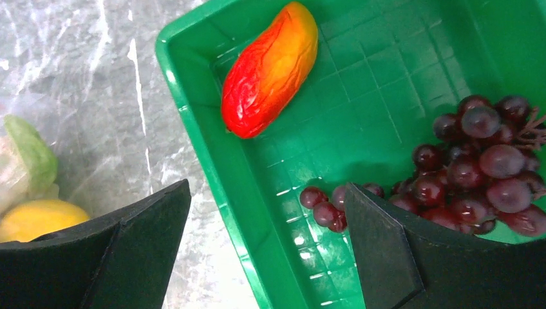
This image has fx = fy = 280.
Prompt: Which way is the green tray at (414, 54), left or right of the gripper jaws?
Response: right

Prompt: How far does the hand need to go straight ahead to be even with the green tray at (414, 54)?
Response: 13 cm

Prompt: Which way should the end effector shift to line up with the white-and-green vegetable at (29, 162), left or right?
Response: left

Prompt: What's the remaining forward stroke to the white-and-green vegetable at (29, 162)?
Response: 8 cm

